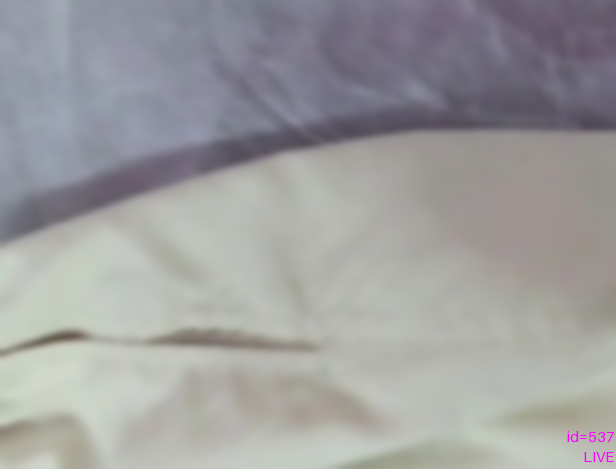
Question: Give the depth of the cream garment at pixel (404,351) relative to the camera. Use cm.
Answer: Approximately 16.4cm.

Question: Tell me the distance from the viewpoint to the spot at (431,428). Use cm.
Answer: Roughly 16.1cm from the viewpoint.

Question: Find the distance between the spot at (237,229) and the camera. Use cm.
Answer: Approximately 18.5cm.

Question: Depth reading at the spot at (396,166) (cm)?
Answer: Its depth is about 16.3cm.

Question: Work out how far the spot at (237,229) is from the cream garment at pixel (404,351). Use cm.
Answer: Estimated: 6.3cm.

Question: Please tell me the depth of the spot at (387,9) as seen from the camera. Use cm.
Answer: Estimated at 16.2cm.

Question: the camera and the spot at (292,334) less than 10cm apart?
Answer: no

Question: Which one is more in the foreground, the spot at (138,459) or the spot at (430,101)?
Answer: The spot at (430,101) is nearer the lens.

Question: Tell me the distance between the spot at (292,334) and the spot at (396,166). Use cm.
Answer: Roughly 5.9cm.

